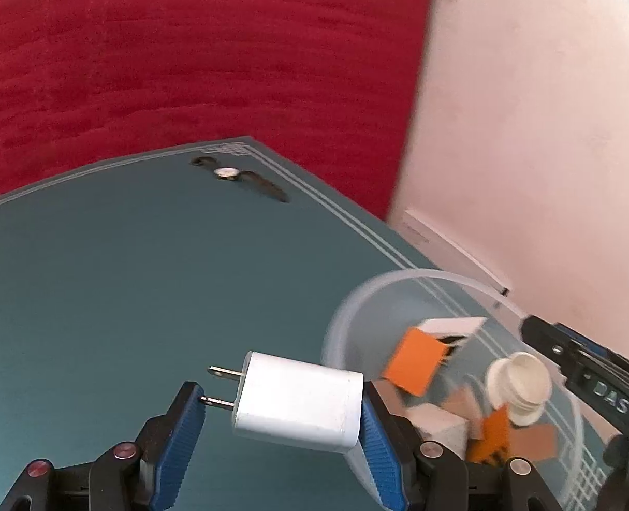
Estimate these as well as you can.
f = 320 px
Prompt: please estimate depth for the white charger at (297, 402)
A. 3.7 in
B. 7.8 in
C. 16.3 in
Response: A

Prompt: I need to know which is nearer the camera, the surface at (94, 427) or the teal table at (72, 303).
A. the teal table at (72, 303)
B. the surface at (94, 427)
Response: B

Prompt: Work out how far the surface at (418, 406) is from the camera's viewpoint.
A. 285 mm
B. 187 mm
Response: B

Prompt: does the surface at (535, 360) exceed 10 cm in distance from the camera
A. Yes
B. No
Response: A

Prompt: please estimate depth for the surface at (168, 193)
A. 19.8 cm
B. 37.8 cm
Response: B

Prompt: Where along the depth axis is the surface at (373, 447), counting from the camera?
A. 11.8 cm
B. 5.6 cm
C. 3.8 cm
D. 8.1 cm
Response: D

